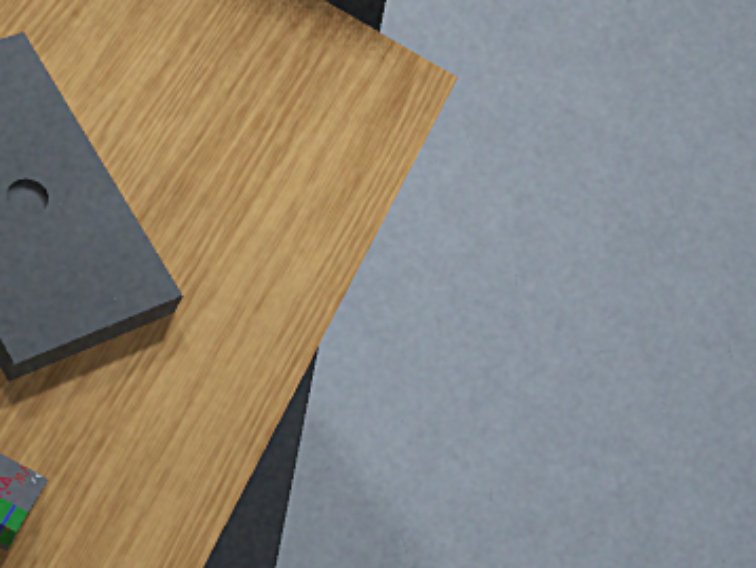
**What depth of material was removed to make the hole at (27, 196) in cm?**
0.5 centimetres

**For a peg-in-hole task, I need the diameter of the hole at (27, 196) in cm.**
2.5 centimetres

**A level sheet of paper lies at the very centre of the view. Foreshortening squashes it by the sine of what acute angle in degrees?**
54°

